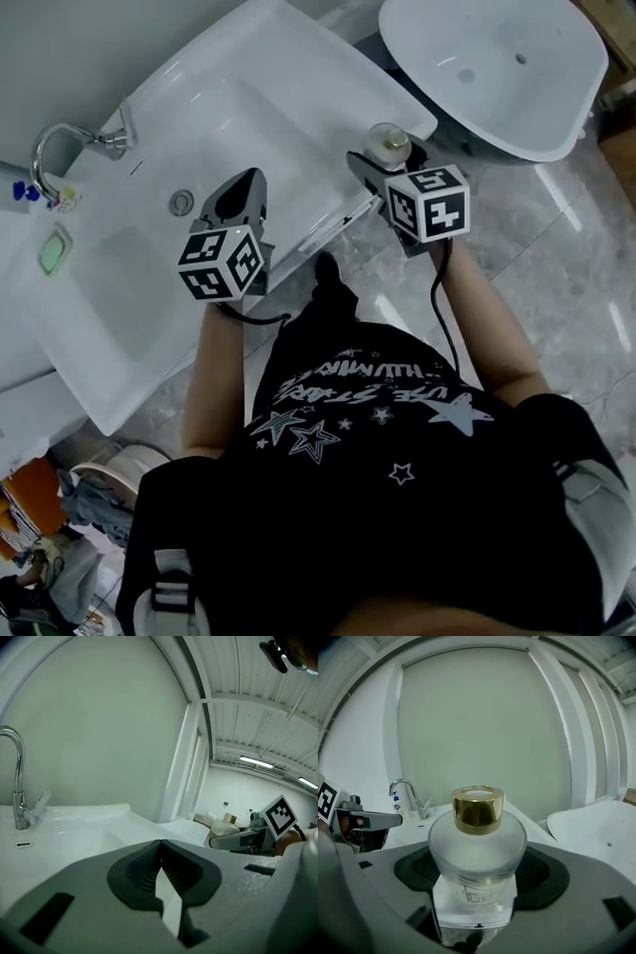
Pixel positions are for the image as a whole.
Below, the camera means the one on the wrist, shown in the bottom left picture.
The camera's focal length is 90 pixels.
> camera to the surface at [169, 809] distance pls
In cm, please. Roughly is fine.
135 centimeters
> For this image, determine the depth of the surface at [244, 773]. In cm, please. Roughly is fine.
325 centimeters
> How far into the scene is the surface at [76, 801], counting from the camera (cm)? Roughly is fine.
42 centimeters
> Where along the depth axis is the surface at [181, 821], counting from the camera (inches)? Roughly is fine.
60 inches
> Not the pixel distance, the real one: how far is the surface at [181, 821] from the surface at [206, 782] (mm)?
3154 millimeters
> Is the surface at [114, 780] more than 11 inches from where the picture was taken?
Yes
